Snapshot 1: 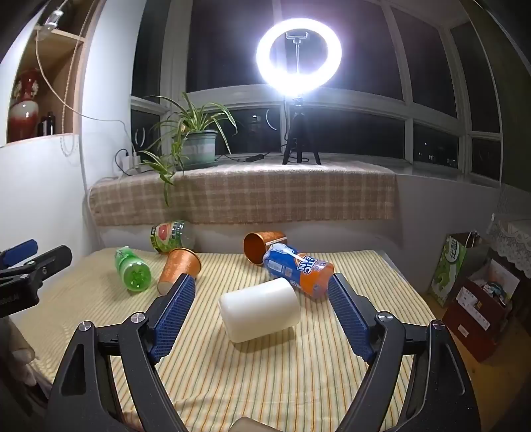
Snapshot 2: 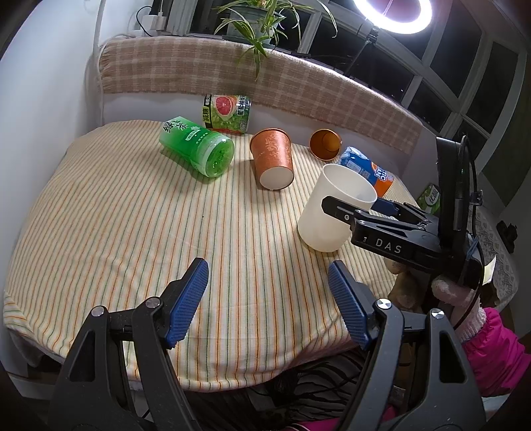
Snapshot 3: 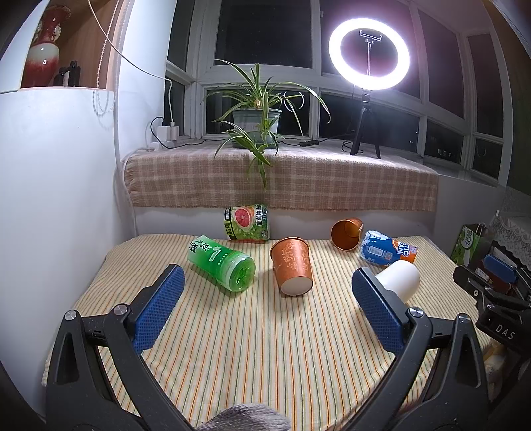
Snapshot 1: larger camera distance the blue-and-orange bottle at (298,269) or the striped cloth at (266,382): the blue-and-orange bottle
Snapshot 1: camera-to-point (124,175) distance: 62.4 cm
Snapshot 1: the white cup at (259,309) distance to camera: 22.8 cm
